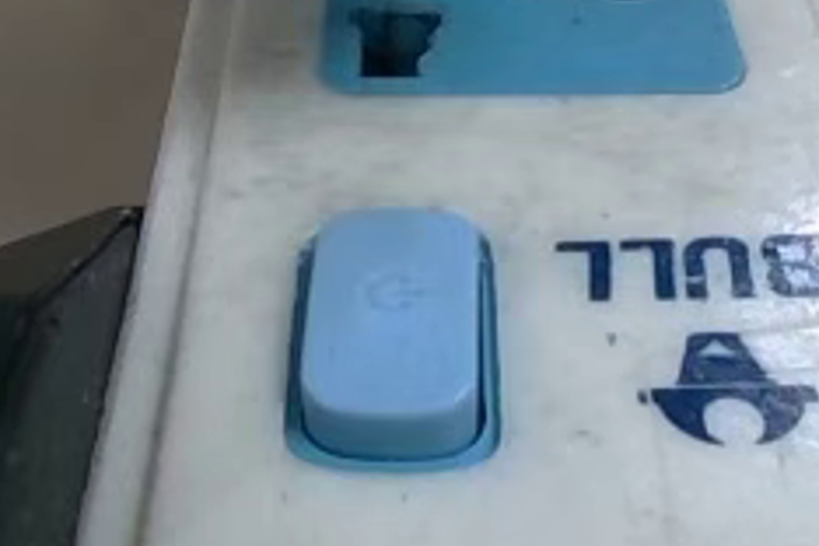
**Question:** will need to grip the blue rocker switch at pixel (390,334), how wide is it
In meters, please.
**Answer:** about 0.012 meters

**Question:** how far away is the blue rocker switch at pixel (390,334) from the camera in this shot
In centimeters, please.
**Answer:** about 8.4 centimeters

